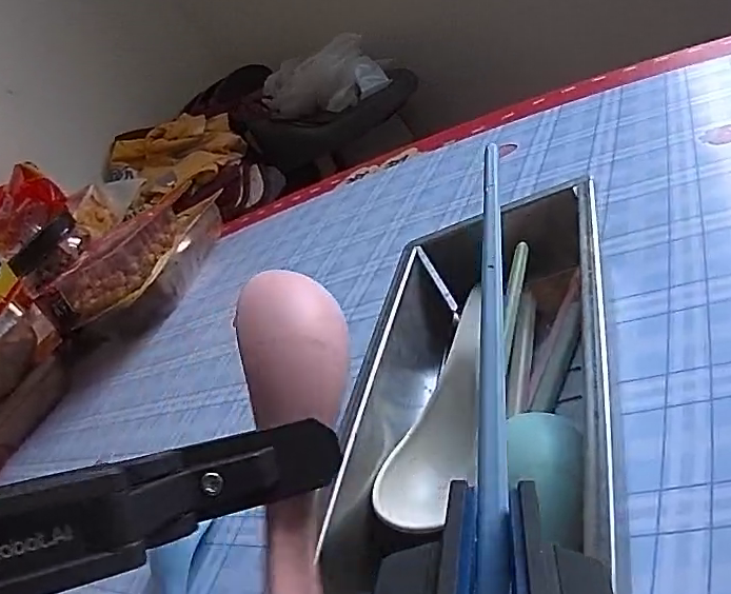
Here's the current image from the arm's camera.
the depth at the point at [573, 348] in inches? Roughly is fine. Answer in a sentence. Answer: The point at [573, 348] lies at roughly 10in from the camera.
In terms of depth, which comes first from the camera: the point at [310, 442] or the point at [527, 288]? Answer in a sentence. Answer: Looking at the point at [310, 442] and the point at [527, 288], what sits nearer the lens is the point at [310, 442].
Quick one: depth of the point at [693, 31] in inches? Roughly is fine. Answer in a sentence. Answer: The scene depth at the point at [693, 31] is 40in.
